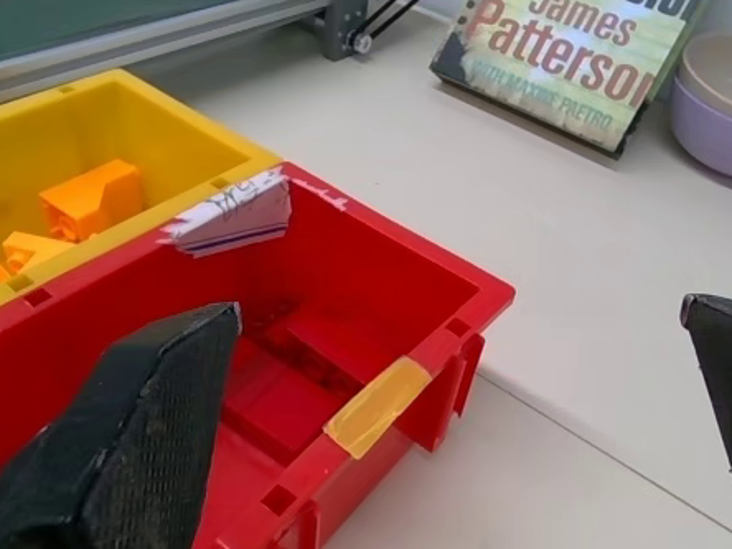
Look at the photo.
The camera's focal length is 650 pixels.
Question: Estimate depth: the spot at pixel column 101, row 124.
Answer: 33.5 cm.

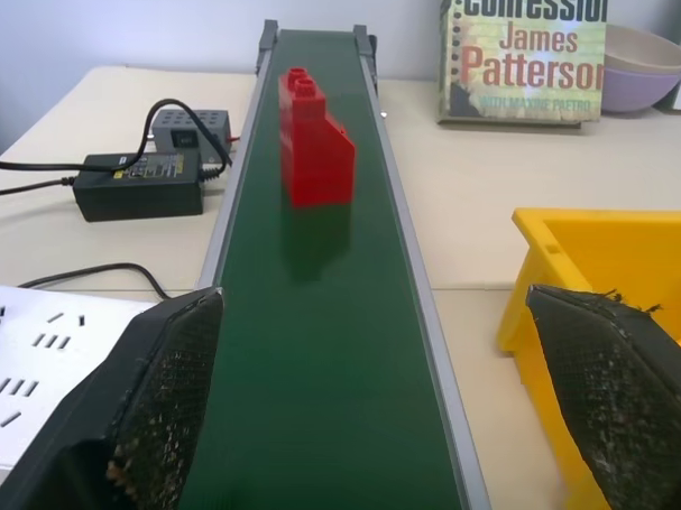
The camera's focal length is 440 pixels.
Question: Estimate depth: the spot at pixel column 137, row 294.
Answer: 27.1 cm.

